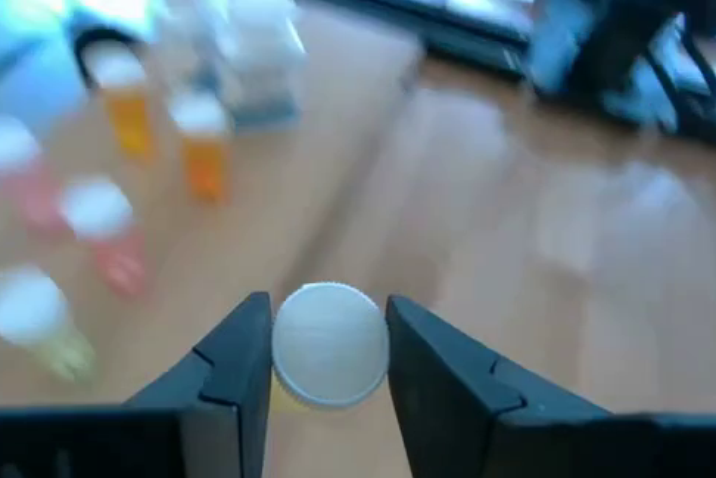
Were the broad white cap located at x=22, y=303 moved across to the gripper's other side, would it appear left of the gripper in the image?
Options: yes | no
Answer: no
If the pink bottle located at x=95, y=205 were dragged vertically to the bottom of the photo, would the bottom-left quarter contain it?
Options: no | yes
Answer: yes
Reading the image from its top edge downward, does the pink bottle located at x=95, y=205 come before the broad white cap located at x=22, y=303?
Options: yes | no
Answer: yes
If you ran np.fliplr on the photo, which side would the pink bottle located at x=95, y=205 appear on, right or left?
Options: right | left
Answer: right
